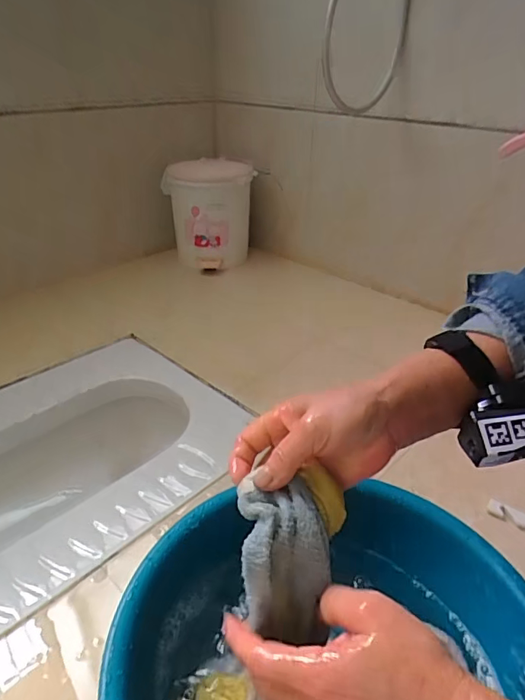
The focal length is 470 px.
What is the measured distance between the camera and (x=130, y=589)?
1.295ft

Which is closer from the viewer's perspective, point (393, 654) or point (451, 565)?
point (393, 654)

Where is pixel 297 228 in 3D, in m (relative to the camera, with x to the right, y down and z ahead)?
(0.109, -0.376, 1.472)

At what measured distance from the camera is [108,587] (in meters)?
0.541

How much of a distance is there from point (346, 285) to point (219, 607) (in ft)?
3.130

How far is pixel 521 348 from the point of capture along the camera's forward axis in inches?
13.19

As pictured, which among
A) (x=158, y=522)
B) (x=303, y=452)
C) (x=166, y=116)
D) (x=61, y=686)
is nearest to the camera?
(x=303, y=452)

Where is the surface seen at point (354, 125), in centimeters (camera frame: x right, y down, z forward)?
(21.9, -53.3, 112.5)

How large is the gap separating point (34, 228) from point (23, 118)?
0.922 ft

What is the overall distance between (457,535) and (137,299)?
89.9 cm

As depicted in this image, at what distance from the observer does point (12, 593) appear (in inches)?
20.88

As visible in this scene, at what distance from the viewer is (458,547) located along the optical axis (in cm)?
45.2

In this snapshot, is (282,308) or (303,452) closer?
(303,452)

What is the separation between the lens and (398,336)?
102.2cm

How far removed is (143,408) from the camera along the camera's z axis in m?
0.891

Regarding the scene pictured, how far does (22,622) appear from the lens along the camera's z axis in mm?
494

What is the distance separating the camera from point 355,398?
1.041 feet

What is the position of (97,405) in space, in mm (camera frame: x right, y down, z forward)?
(-303, 102, 871)

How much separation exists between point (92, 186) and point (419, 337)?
2.951 ft

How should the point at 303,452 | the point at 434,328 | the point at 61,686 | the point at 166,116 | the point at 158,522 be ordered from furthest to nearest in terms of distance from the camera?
the point at 166,116 → the point at 434,328 → the point at 158,522 → the point at 61,686 → the point at 303,452

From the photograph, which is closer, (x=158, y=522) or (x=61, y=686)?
(x=61, y=686)

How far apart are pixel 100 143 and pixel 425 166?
0.787 m

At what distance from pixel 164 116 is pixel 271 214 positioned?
0.398 meters
